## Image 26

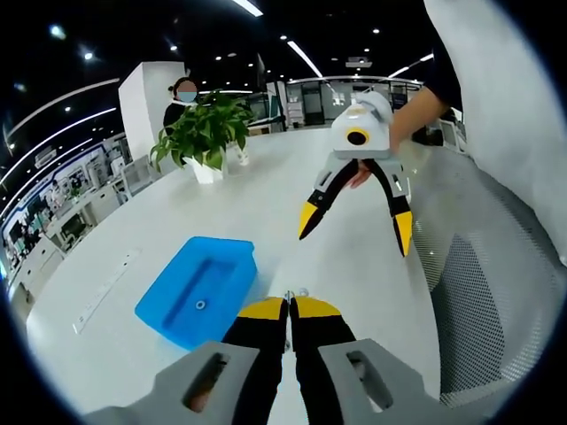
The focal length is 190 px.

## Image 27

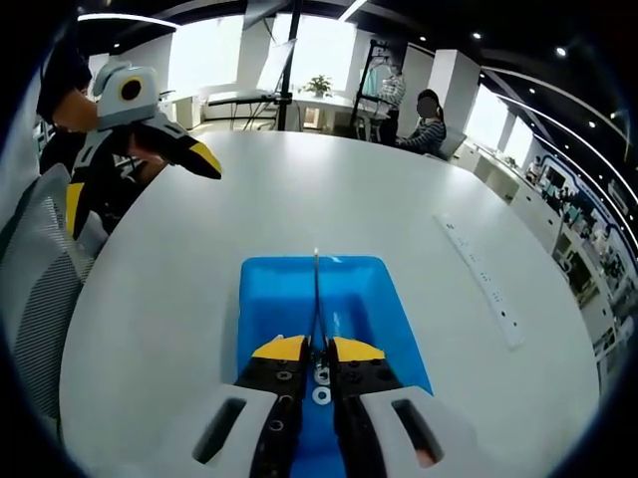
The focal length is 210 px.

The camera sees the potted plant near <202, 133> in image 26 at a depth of 483 millimetres.
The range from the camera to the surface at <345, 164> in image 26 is 242 millimetres.
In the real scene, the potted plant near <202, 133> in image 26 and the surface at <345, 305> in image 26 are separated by 556 millimetres, point to point.
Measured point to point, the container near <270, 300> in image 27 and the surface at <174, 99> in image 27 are 4369 millimetres apart.
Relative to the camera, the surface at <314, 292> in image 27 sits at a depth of 194 millimetres.
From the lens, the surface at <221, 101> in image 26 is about 546 millimetres away.
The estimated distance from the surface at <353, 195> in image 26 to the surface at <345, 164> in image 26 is 207 millimetres.
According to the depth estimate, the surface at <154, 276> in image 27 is 181 millimetres from the camera.
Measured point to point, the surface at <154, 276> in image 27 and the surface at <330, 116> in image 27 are 3013 millimetres apart.
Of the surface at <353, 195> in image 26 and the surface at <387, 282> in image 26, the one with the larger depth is the surface at <353, 195> in image 26.
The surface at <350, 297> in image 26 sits 211 millimetres from the camera.
